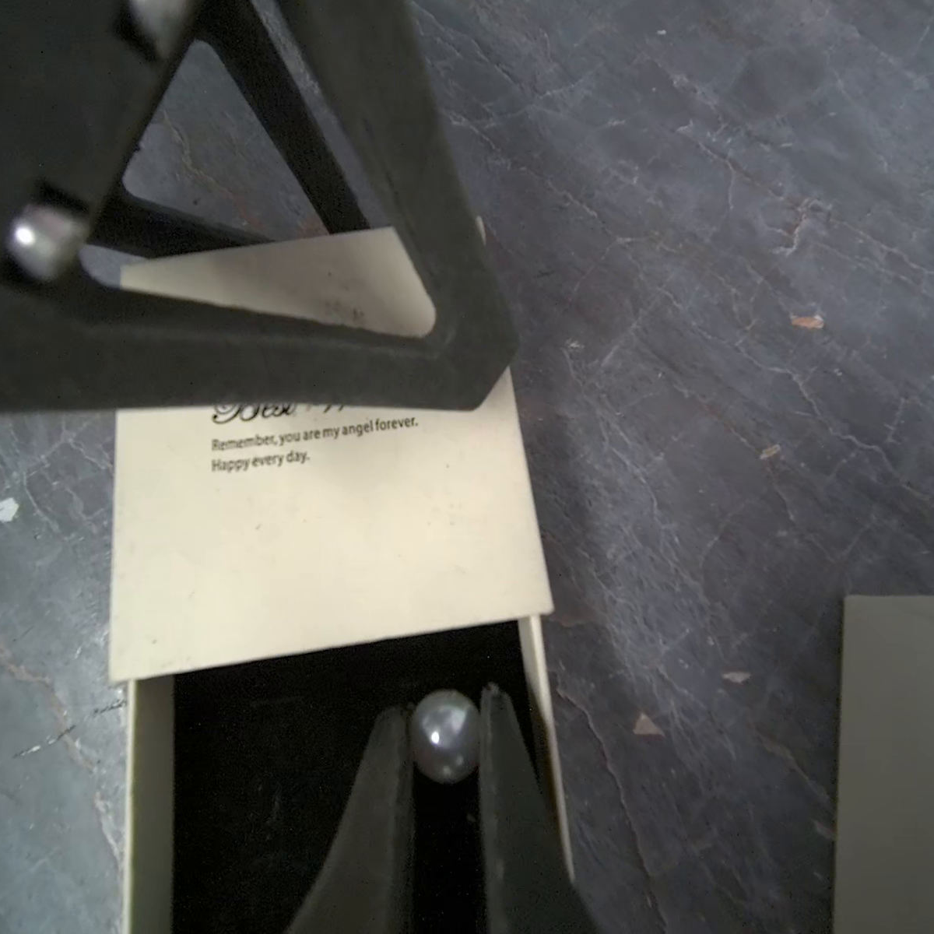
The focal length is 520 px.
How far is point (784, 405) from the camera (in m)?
0.142
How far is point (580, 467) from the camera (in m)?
0.137
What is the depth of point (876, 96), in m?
0.170
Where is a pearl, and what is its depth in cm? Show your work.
Pixel: (444, 735)
Edges: (410, 736), (480, 736)
Apparent size = 480 - 410 = 70 px
True size ≈ 1.1 cm
Distance = focal length · true size / apparent size = 520 · 1.1 / 70 = 8.2 cm
